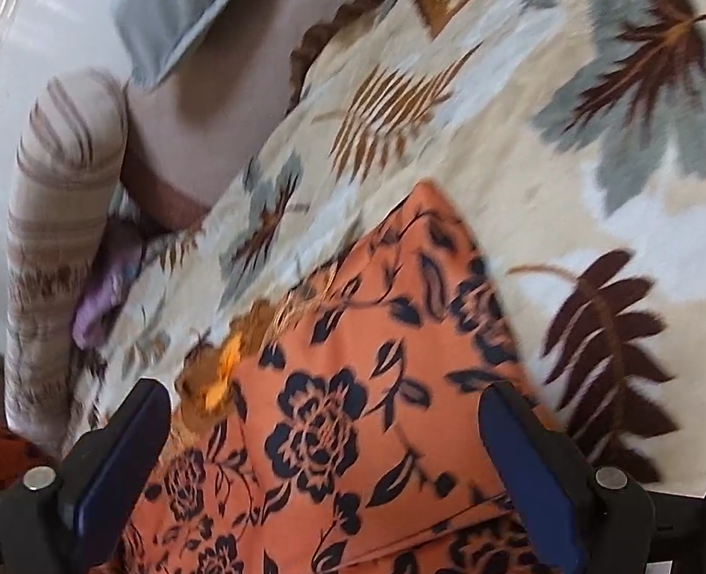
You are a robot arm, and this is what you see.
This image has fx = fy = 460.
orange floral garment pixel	350,483
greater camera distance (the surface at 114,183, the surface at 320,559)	The surface at 114,183.
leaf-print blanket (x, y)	685,148
